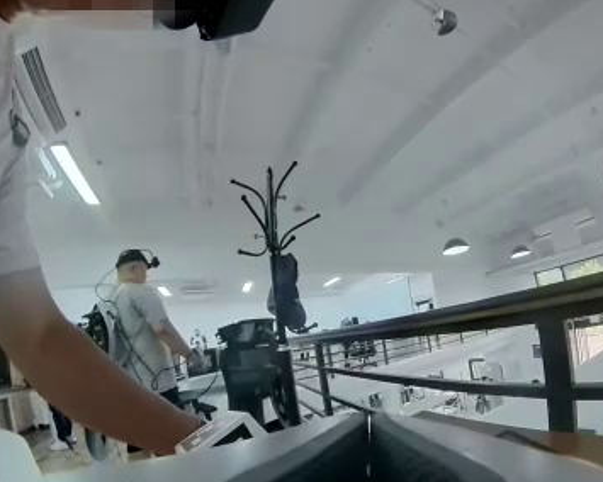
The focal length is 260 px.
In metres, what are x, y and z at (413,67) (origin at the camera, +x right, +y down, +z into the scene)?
(1.473, -2.615, 3.250)

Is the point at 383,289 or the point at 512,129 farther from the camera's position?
the point at 383,289

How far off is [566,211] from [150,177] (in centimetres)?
1036.7

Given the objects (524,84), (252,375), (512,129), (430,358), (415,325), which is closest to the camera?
(415,325)

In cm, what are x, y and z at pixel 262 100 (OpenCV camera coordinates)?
(-63.9, -209.5, 380.8)

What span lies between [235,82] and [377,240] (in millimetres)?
4934

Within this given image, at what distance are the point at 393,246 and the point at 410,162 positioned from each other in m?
2.454

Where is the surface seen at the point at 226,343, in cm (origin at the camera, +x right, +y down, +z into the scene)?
(-59.1, 75.5, 187.2)

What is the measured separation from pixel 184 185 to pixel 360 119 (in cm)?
340.7

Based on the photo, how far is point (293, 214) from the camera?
6.229 meters

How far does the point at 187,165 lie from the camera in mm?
4362

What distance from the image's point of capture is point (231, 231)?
5.989 m

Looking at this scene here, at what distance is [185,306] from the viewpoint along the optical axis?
21.855 feet

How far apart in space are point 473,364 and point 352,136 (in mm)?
8149

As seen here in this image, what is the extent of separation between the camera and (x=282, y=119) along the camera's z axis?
13.772 ft

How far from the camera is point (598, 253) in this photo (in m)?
4.435

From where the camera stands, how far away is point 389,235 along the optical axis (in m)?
6.788

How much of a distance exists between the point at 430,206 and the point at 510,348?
674.4 centimetres

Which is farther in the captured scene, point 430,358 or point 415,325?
point 430,358

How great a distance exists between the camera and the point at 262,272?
6.444 m

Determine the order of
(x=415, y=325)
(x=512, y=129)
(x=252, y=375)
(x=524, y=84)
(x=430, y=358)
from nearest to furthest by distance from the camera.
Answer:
(x=415, y=325) < (x=252, y=375) < (x=524, y=84) < (x=512, y=129) < (x=430, y=358)

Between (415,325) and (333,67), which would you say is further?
(333,67)

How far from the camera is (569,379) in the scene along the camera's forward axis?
32.8cm
